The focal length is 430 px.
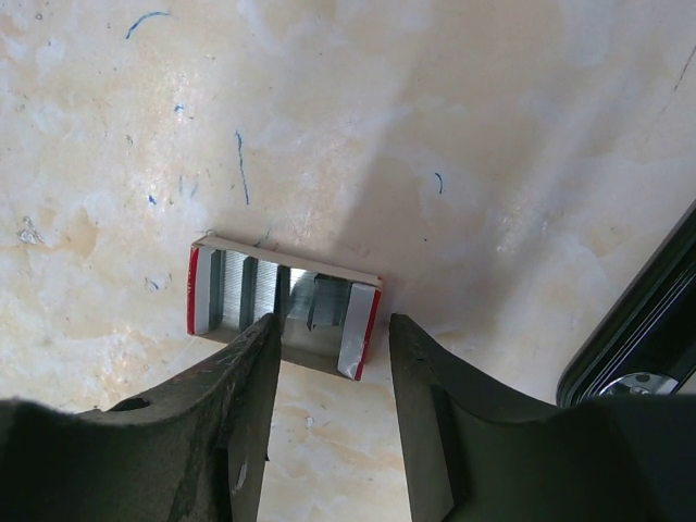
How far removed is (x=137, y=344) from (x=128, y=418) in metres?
0.132

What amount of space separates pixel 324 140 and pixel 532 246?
0.074 meters

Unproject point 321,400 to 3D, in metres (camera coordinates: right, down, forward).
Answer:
(-0.011, 0.054, 0.170)

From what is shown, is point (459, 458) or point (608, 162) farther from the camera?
point (608, 162)

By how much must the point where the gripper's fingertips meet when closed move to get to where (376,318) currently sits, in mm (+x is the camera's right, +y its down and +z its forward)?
(14, -1, 4)

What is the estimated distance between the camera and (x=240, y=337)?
11.7cm

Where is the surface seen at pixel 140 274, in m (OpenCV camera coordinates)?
(-0.082, 0.004, 0.168)

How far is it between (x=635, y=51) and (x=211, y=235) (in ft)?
0.465

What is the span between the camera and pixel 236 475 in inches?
3.26

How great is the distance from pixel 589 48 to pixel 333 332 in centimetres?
11.8

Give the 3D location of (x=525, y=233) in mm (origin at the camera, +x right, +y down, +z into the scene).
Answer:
(56, -10, 133)

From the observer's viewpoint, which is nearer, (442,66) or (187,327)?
(442,66)

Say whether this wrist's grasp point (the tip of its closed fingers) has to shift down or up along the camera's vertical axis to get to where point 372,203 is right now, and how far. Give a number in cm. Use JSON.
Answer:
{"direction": "up", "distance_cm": 4.0}

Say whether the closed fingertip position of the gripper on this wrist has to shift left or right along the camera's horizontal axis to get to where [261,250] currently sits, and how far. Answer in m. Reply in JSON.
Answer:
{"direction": "left", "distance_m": 0.027}

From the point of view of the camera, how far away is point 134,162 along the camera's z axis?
0.502ft

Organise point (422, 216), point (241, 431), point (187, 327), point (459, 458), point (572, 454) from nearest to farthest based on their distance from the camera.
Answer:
point (572, 454)
point (459, 458)
point (241, 431)
point (422, 216)
point (187, 327)

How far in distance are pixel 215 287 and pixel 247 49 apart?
8.2 cm

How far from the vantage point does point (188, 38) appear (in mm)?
135

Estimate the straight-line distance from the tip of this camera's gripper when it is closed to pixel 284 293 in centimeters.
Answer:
2.2

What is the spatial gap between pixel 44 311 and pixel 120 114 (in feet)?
0.321

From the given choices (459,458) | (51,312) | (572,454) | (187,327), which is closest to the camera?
(572,454)

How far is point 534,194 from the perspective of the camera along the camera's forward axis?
0.423 ft

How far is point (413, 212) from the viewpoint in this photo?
0.453ft

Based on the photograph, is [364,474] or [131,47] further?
[364,474]

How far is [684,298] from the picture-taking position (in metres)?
0.121

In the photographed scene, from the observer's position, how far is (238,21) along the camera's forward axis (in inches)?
5.12

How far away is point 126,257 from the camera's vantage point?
0.547 feet
